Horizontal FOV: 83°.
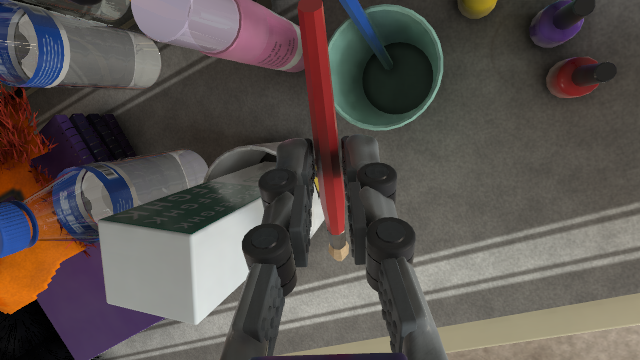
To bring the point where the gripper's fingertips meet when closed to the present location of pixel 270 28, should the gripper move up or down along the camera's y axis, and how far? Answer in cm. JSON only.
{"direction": "up", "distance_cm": 10.4}

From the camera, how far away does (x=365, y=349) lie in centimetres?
39.2

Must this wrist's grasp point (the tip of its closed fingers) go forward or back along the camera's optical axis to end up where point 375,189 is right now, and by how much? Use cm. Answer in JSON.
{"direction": "back", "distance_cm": 2.0}

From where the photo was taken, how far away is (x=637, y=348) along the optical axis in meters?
1.068

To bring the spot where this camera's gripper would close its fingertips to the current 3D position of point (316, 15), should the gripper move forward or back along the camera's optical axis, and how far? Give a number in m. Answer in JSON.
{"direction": "back", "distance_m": 0.047}

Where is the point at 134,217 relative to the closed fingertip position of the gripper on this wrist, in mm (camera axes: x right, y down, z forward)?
(-103, 21, 65)

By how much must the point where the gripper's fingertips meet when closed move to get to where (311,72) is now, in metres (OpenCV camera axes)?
(-0.005, -0.028, -0.033)

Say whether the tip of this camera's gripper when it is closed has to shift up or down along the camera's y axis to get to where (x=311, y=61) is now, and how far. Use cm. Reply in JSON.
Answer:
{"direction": "up", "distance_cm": 3.0}

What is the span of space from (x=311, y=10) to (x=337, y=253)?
0.165m

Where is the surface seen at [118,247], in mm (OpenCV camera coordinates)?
(-106, 35, 189)

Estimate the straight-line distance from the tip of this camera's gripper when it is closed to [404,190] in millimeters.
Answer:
226

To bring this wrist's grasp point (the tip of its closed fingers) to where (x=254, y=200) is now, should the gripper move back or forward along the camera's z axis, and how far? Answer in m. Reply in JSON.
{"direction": "forward", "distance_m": 0.104}

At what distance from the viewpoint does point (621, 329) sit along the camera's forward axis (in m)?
1.071

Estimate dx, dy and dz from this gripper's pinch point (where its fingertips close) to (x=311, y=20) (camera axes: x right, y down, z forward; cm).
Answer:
(-0.5, -3.6, -4.7)

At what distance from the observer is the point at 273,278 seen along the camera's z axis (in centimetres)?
8.8

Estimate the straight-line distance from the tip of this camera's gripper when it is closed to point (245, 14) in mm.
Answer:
141

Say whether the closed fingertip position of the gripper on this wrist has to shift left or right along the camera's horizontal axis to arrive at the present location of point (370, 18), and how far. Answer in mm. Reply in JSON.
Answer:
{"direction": "right", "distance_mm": 30}

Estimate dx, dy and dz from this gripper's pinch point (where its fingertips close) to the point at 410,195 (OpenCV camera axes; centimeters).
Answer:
(8.3, 1.6, 21.1)
